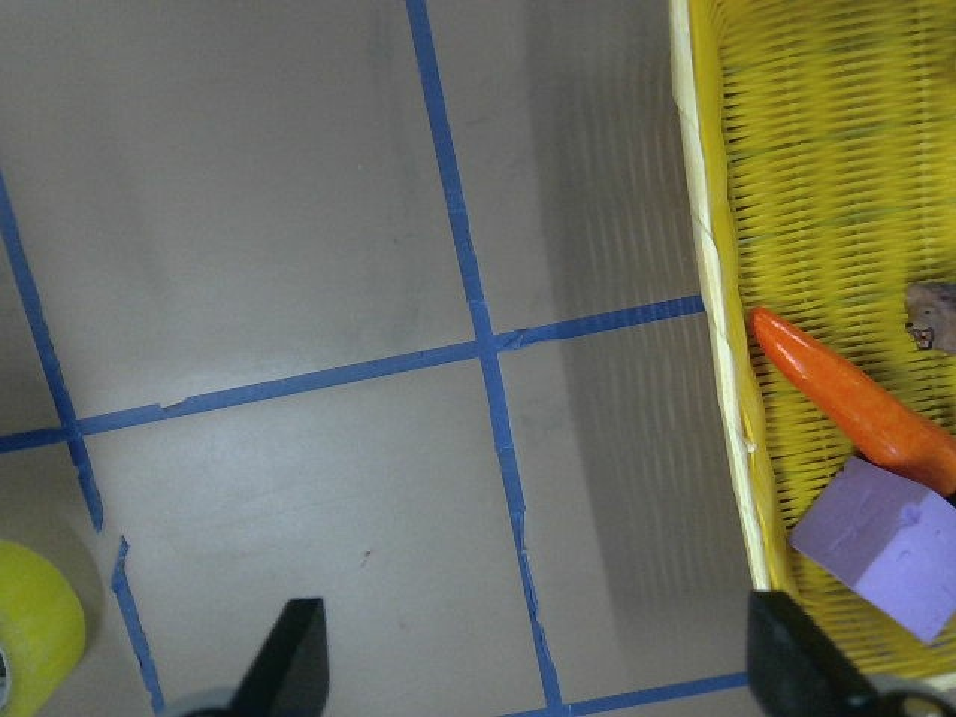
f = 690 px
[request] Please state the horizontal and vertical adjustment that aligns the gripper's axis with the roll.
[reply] Left 263 millimetres / down 108 millimetres.
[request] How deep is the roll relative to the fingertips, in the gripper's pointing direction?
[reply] Approx. 217 millimetres.
